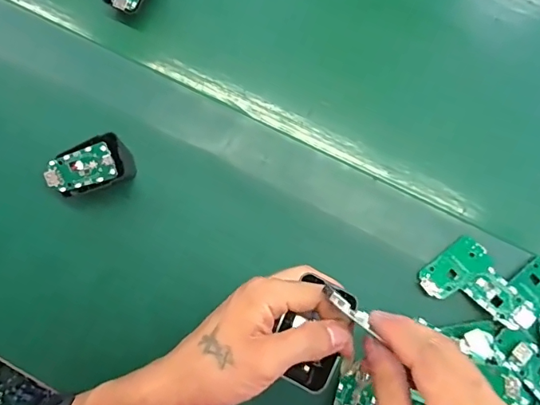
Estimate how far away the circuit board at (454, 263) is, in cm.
39.7
